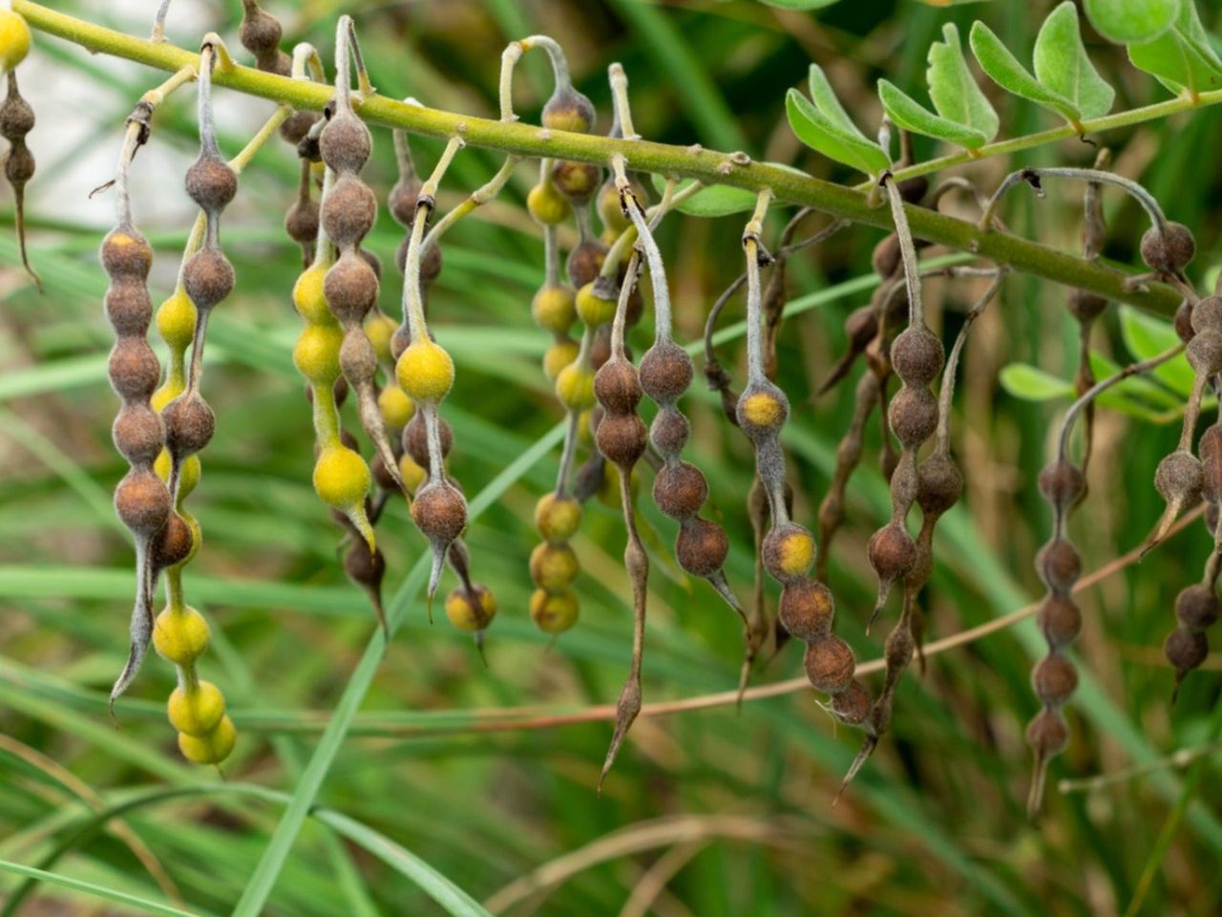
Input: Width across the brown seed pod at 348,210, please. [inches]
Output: 0.4 in
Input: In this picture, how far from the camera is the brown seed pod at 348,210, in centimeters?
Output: 40.6 cm
